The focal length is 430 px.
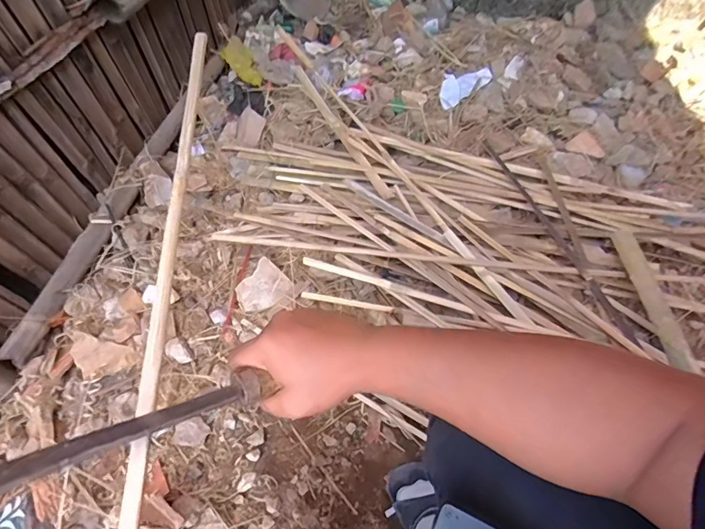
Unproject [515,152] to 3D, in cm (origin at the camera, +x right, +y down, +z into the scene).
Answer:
(39.2, -27.0, 103.7)

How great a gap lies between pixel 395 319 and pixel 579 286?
0.372 meters

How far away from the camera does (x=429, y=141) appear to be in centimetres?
107.4

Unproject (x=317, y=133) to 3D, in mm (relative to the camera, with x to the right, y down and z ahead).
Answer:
(-93, -347, 1144)

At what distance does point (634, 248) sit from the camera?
0.788 meters

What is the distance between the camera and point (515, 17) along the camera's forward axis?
4.533 ft

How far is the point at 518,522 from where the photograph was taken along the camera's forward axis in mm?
349

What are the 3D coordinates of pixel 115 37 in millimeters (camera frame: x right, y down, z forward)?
(-504, -483, 918)

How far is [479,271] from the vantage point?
0.840 m

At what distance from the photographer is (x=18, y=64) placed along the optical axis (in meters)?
0.717

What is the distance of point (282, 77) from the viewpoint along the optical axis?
1215 mm

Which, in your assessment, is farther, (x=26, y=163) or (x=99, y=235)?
(x=99, y=235)

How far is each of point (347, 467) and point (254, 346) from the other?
47.4 cm

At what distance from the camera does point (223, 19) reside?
1.330 m

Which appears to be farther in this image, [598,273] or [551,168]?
[551,168]

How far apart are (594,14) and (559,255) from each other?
38.65 inches

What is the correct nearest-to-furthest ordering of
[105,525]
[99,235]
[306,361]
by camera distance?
[306,361]
[105,525]
[99,235]

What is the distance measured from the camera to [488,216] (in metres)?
0.948

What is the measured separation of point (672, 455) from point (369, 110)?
99.4 cm

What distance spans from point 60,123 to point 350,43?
0.854 m

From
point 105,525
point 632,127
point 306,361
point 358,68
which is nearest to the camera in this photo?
point 306,361

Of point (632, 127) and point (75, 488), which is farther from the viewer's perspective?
point (632, 127)

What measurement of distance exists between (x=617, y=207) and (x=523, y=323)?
0.382 meters
